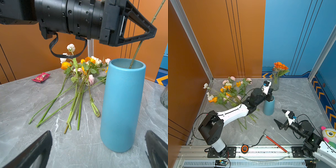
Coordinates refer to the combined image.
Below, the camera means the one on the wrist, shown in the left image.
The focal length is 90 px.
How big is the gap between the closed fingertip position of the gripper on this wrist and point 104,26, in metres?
0.132

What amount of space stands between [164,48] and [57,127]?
2.052ft

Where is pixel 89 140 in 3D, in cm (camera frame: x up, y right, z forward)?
(-15.5, 1.9, 28.2)

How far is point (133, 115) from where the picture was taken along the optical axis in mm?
185

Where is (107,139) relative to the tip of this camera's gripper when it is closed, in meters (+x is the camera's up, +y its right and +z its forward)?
(-0.084, 0.047, 0.143)

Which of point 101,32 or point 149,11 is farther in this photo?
point 149,11

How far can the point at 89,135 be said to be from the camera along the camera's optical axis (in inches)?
11.56

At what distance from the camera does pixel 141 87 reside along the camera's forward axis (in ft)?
0.539

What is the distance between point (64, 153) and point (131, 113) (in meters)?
0.203

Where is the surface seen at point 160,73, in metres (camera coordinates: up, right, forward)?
(0.059, 0.466, 0.502)

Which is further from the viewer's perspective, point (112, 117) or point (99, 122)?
point (99, 122)

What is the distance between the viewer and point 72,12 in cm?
14.6

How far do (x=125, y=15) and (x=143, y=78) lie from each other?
0.103 m

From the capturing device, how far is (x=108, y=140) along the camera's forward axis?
0.772ft

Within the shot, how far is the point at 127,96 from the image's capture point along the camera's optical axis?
0.165 meters

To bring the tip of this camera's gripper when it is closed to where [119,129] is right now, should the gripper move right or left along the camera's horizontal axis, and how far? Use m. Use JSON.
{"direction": "right", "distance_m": 0.067}

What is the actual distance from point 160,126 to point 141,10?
57.2 cm

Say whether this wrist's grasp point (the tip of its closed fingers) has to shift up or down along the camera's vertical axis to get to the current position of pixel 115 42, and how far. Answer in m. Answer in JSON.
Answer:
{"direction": "up", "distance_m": 0.114}

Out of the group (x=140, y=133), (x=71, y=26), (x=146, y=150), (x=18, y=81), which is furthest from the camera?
(x=18, y=81)

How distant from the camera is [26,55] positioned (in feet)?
2.213

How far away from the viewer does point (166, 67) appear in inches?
18.43

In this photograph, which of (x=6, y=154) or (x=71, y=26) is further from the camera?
(x=6, y=154)

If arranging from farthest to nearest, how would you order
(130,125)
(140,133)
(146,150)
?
(140,133)
(146,150)
(130,125)

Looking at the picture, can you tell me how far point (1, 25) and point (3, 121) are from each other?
47.7 cm

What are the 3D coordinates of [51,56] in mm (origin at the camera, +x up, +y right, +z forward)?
(199, -238, 762)

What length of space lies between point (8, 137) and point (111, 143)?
0.305 meters

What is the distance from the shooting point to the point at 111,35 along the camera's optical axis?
0.493ft
